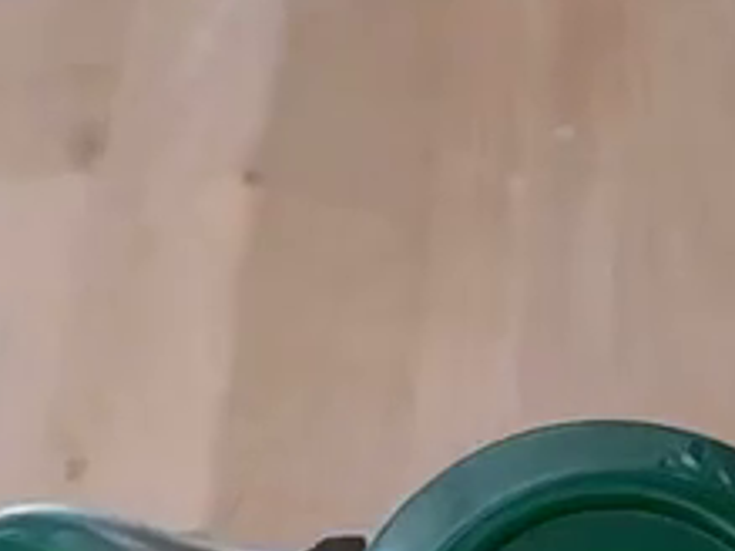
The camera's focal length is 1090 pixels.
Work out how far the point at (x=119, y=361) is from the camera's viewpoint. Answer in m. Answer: ~0.278 meters
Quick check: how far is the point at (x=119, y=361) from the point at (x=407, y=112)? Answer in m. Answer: ~0.096 meters
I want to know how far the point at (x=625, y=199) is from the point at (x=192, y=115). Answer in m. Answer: ~0.121 meters
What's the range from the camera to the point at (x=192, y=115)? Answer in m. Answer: ~0.305 meters
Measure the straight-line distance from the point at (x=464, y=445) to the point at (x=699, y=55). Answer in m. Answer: ~0.111 meters
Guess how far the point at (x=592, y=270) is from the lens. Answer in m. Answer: ~0.248 meters
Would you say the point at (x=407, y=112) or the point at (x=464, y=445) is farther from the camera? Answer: the point at (x=407, y=112)
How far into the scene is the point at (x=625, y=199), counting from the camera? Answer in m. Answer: ~0.253 meters
